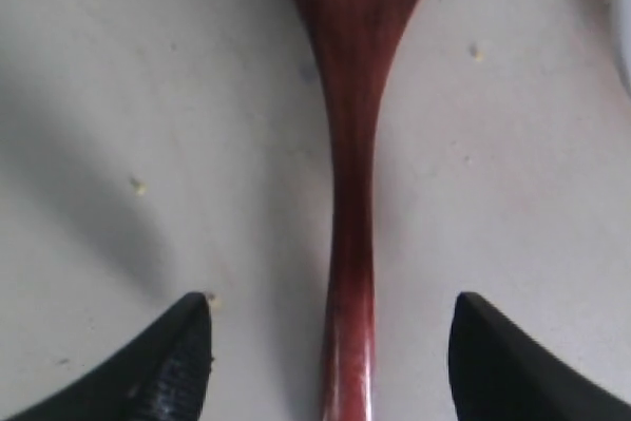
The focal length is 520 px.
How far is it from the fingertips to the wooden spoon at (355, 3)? Roughly 2.8 inches
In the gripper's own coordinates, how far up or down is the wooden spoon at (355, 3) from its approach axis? Up by 2.8 inches
